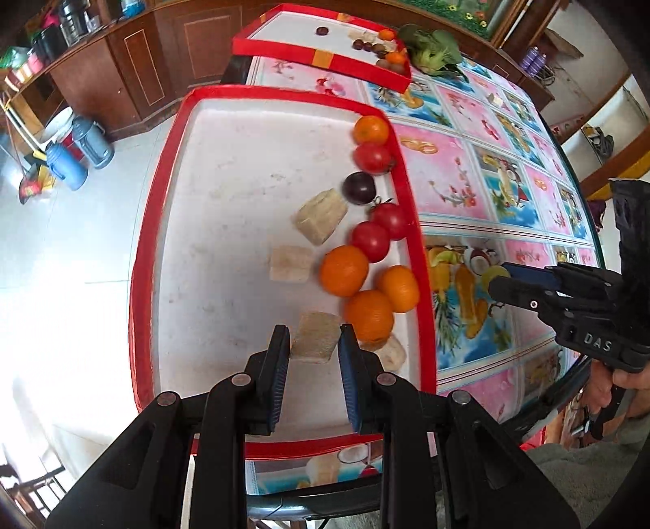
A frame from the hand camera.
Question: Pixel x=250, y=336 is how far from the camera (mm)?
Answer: 162 mm

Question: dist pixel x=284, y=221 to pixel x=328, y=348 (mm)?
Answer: 112 mm

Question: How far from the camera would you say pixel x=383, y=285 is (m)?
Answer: 0.171 m

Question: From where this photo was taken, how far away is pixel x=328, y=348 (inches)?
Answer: 4.3 in

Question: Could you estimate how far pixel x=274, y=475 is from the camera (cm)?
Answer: 13.9 cm

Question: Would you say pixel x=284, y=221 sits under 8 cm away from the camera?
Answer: No

